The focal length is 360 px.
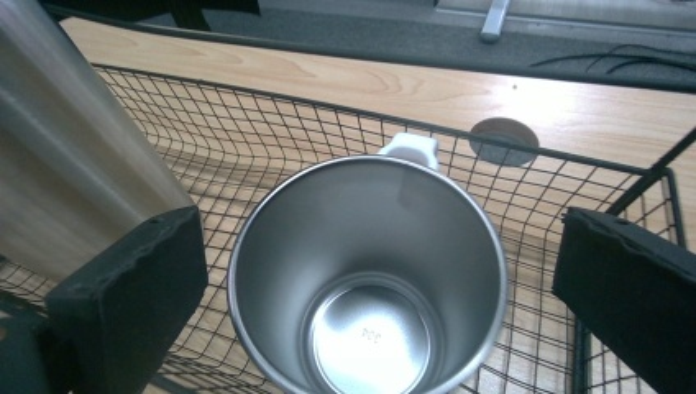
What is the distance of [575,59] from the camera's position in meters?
1.291

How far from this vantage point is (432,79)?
1.039 feet

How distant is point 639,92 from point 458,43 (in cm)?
127.5

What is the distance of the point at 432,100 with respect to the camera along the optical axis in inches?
11.87

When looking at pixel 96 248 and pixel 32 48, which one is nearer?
pixel 32 48

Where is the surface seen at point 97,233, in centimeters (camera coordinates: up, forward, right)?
(-1.9, 17.6, -12.4)

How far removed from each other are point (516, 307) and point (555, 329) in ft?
0.070

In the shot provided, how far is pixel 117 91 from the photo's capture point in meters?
0.359

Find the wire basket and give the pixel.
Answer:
(576,174)

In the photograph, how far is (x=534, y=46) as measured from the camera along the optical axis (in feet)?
4.453

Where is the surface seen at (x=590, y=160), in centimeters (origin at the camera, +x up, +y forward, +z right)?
(1.5, 15.0, 10.3)

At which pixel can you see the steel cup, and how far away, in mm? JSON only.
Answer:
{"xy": [370, 279], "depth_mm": 142}

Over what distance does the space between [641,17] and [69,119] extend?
73.02 inches

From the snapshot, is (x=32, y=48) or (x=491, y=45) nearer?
(x=32, y=48)

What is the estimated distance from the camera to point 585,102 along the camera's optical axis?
11.14 inches

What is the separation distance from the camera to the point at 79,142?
0.151 m

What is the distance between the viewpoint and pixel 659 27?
4.331 feet

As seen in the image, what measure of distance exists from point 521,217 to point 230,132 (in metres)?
0.234

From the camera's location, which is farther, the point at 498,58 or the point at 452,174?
the point at 498,58
